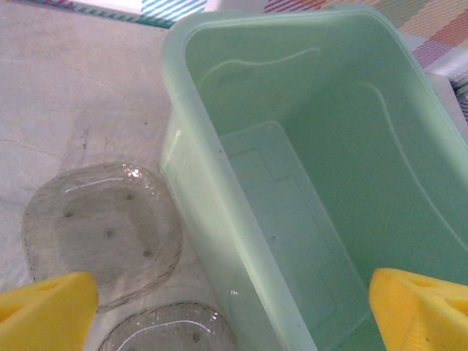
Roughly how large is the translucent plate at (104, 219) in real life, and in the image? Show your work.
Physical size: about 15.0 cm
Edge pixels: (87, 168), (118, 304)
Size in pixels = sqrt((118 - 87)^2 + (304 - 168)^2) = 139 px
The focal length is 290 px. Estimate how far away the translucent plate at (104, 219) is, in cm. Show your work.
Depth = focal length * physical size / size in pixels = 290 * 15.0 / 139 = 31.3 cm
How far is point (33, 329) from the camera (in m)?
0.065
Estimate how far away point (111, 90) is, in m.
0.358
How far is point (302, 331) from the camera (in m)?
0.152
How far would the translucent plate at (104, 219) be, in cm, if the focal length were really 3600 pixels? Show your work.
Depth = focal length * physical size / size in pixels = 3600 * 15.0 / 139 = 388.5 cm
